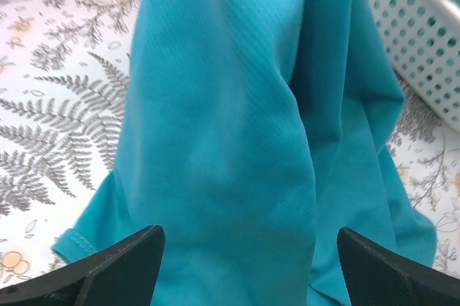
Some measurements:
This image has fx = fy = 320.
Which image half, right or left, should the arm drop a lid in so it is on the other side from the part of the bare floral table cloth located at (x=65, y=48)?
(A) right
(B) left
(A) right
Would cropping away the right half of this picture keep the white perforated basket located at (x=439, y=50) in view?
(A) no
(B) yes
(A) no
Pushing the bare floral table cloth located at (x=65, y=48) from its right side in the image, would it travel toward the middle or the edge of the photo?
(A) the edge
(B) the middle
(A) the edge
